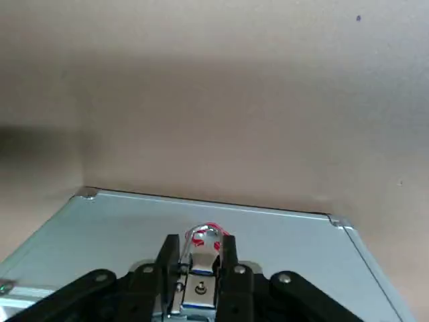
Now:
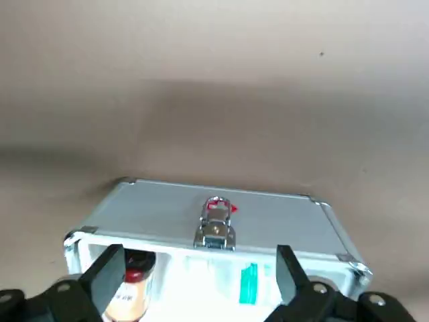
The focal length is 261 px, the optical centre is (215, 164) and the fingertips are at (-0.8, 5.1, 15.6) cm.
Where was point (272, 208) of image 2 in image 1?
[280, 236]
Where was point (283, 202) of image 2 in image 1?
[295, 224]
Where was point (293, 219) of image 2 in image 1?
[312, 253]
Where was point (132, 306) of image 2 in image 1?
out of view
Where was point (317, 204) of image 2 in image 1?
[340, 229]
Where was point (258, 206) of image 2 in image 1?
[260, 233]
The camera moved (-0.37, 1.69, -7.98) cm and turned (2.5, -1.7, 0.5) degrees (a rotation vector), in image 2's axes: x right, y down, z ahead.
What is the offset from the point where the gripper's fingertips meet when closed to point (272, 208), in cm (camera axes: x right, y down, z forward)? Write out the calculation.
In image 1: (280, 236)
Lens distortion: small
With the camera's turn undone = (280, 236) rotated by (-2.5, 1.7, -0.5) degrees = (290, 248)
Parallax in y = 248 - 208 = 40 px
Pixels from centre = 248 - 164 = 84 px
Depth = (focal length × move down - pixels from centre × move ahead) / parallax = (261 × 1.69 - 84 × (-7.98)) / 40 = (441.09 - (-670.32)) / 40 = 1111.41 / 40 = 27.8 cm
Right of the camera = (x - centre x) × depth / focal length = (272 - 215) × 27.8 / 261 = 6.1 cm
Down from the camera = (y - centre y) × depth / focal length = (208 - 164) × 27.8 / 261 = 4.7 cm
From the fingertips = (right, down, depth) - fingertips = (6.1, 4.7, 27.8) - (-0.8, 5.1, 15.6) = (6.9, -0.4, 12.2) cm
Is that point where the fingertips would close? no
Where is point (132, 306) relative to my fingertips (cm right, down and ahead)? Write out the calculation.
In image 1: out of view, so can't triangulate
Depth ≈ 23.3 cm
Right of the camera ≈ -7.5 cm
Down from the camera ≈ 12.8 cm
From the fingertips = (right, down, depth) - fingertips = (-7.5, 12.8, 23.3) - (-0.8, 5.1, 15.6) = (-6.7, 7.7, 7.7) cm
Is that point where the fingertips would close? no
